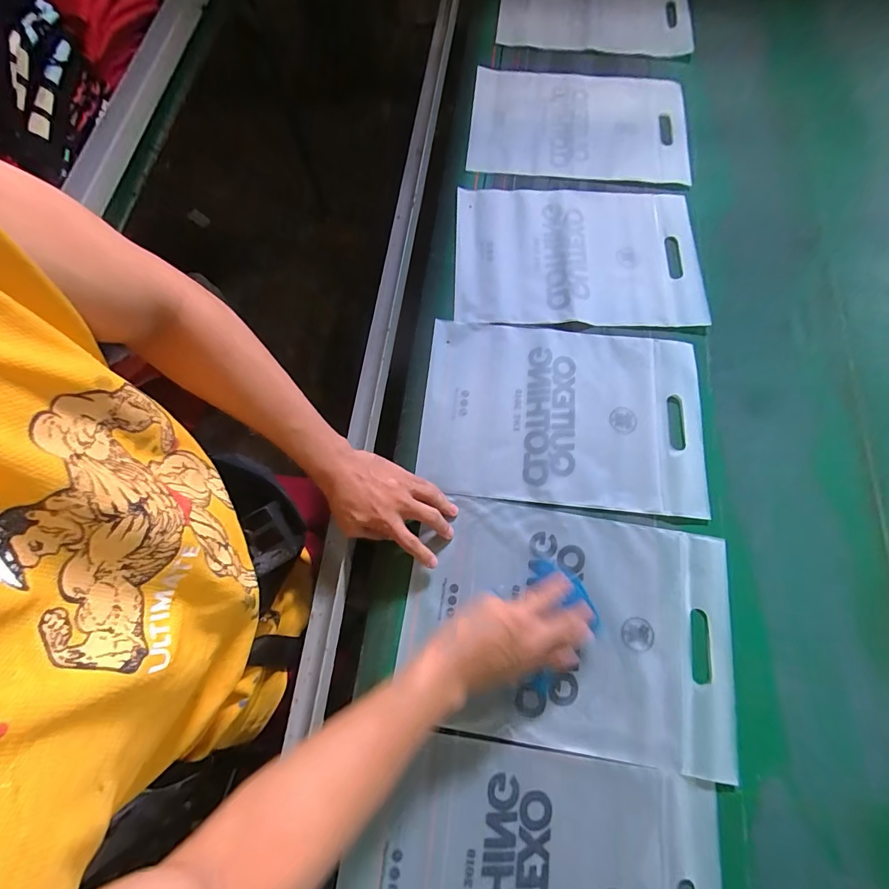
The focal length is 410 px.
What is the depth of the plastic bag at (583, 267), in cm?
64.0
